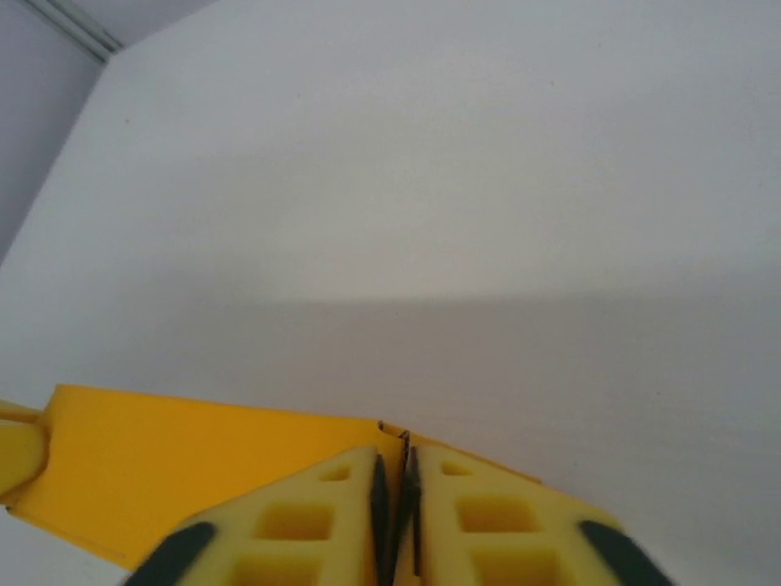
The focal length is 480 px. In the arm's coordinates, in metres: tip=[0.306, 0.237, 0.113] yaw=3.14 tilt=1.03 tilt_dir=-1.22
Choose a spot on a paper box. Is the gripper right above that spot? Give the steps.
Paper box: at (183, 458)
Going straight down, the gripper lands at: (412, 476)
Error right in the image ≈ -0.068 m
Error up in the image ≈ 0.009 m
Image right, in the arm's axes = (cos(yaw), sin(yaw)) = (cos(3.14), sin(3.14)) = (-1.000, 0.002)
Image up, in the arm's axes = (-sin(yaw), cos(yaw)) = (-0.002, -1.000)
Move = error right · image right + error up · image up = -0.068 · (-1.000, 0.002) + 0.009 · (-0.002, -1.000) = (0.068, -0.009) m
New position = tip + move = (0.306, 0.237) + (0.068, -0.009) = (0.374, 0.228) m
Distance to move = √(0.068² + (-0.009)²) = 0.069 m
Lined up (within 0.02 m)? 0.069 ≥ 0.02, so no
